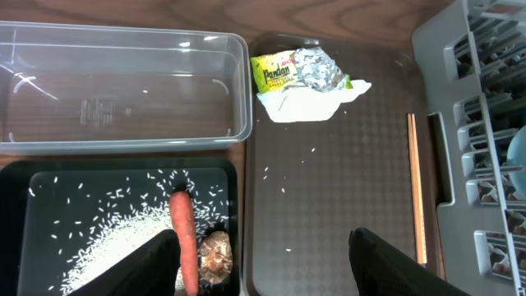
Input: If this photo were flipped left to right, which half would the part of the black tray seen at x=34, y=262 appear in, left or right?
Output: right
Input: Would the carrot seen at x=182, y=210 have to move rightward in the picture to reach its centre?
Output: yes
